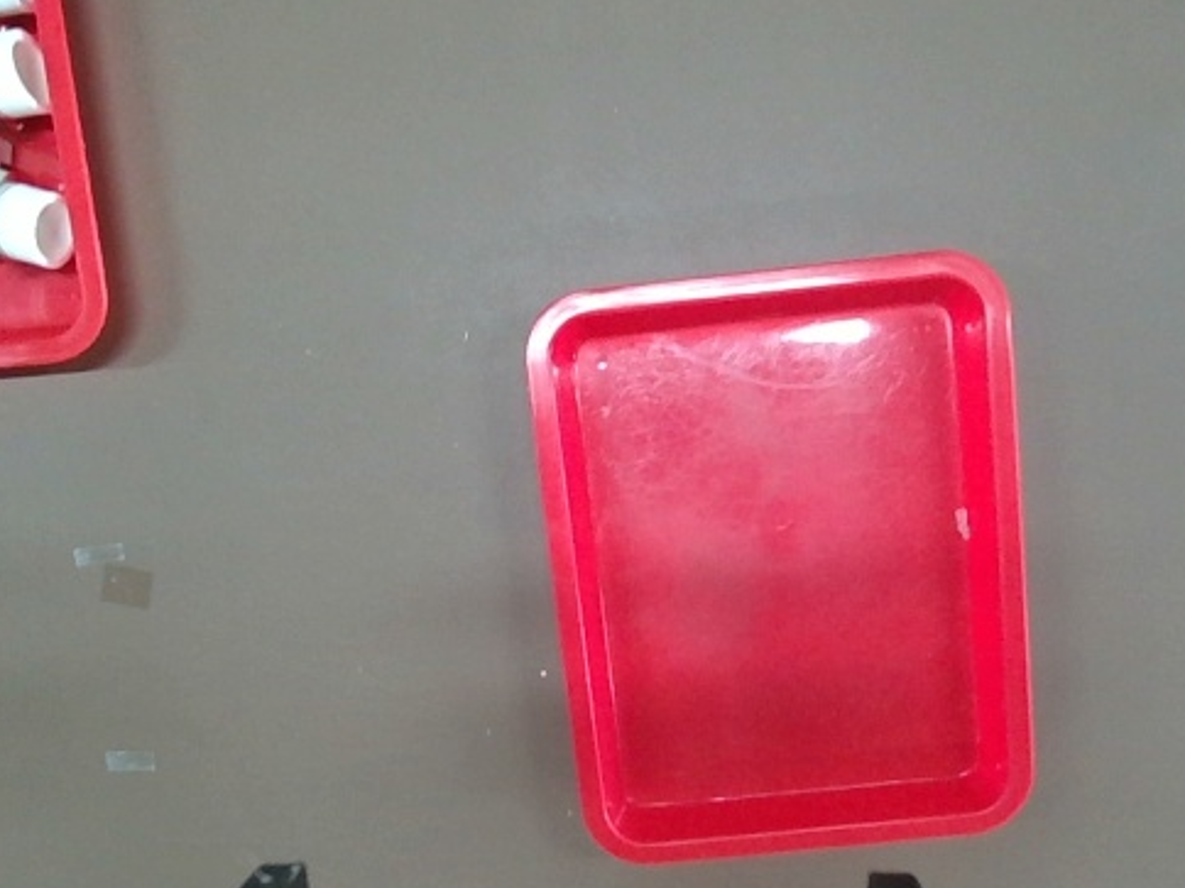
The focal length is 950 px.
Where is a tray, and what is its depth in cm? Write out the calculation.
Location: (777, 556)
Edge pixels: (761, 271), (819, 848)
Size in pixels = sqrt((819 - 761)^2 + (848 - 271)^2) = 580 px
True size: about 33.0 cm
Depth = focal length * true size / size in pixels = 950 * 33.0 / 580 = 54.1 cm
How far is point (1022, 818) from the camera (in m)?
0.58
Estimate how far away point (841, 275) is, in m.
0.51
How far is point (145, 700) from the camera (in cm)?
58.3
